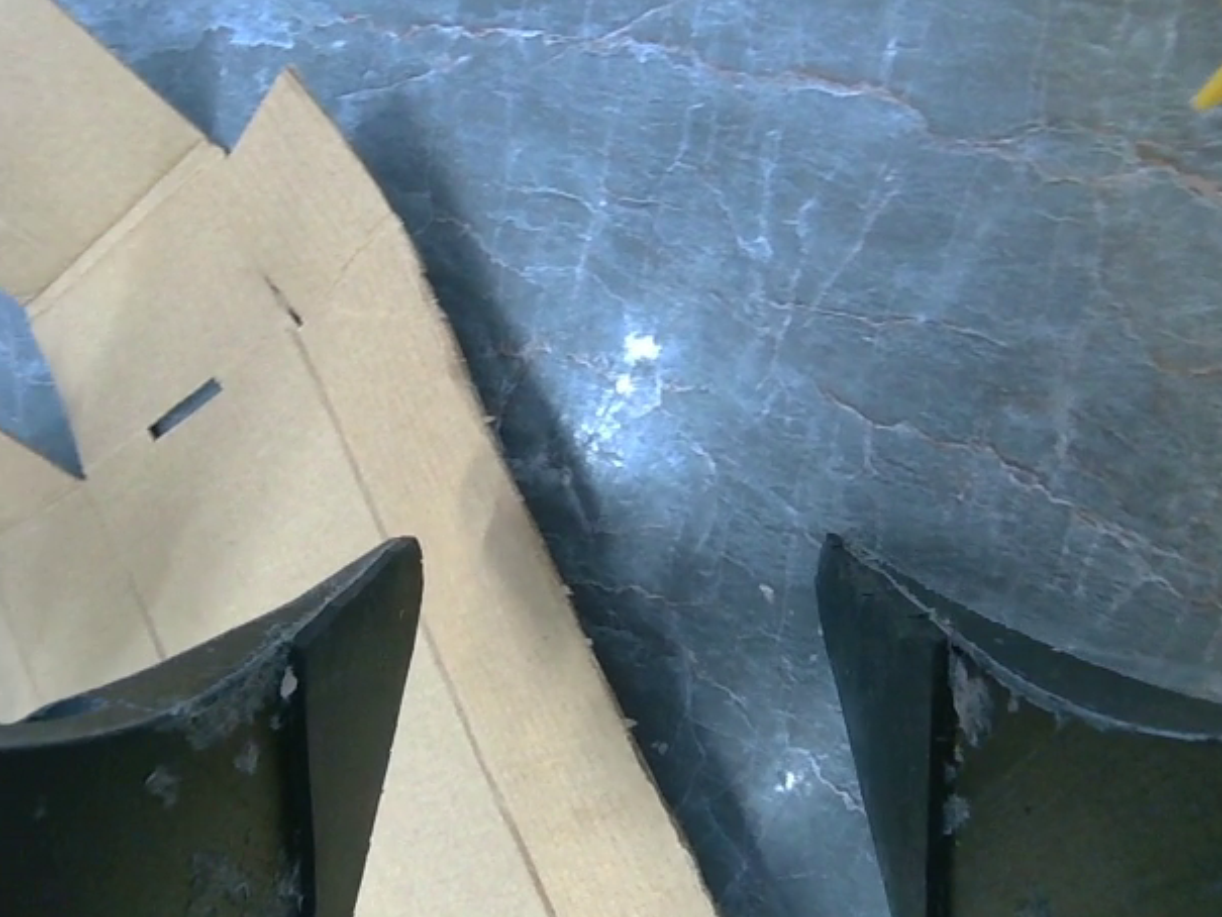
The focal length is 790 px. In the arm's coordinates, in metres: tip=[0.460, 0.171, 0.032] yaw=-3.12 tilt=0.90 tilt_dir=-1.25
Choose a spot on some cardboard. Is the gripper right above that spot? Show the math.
Cardboard: pixel (176, 267)
Where the gripper would land: (648, 544)
Offset right in the image: about -0.134 m
Offset up in the image: about 0.069 m
Image right, in the arm's axes = (cos(yaw), sin(yaw)) = (cos(-3.12), sin(-3.12)) = (-1.000, -0.022)
Image up, in the arm's axes = (-sin(yaw), cos(yaw)) = (0.022, -1.000)
Move = offset right * image right + offset up * image up = -0.134 * (-1.000, -0.022) + 0.069 * (0.022, -1.000) = (0.136, -0.066) m
Target = tip + move = (0.460, 0.171) + (0.136, -0.066) = (0.596, 0.105) m
Distance to move = sqrt(0.136^2 + (-0.066)^2) = 0.151 m
Lined up (within 0.02 m)? 0.151 >= 0.02, so no
